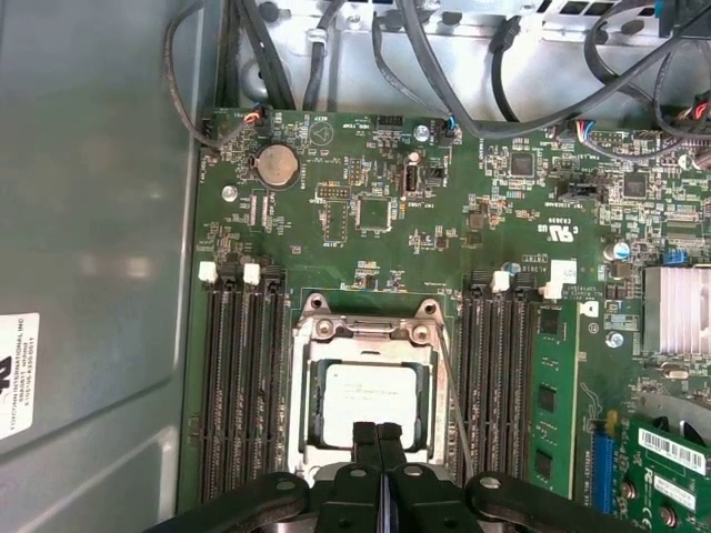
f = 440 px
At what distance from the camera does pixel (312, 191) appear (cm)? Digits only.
22.0
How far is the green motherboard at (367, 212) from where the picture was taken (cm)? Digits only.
22.0
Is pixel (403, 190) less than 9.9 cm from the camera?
No.
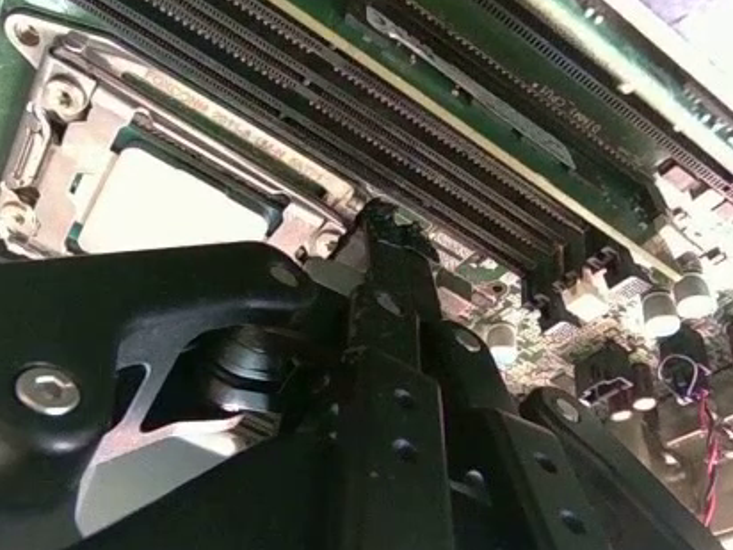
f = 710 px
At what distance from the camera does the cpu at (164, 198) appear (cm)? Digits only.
16.6
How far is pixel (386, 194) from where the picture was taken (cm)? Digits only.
16.3
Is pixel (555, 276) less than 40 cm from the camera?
Yes.
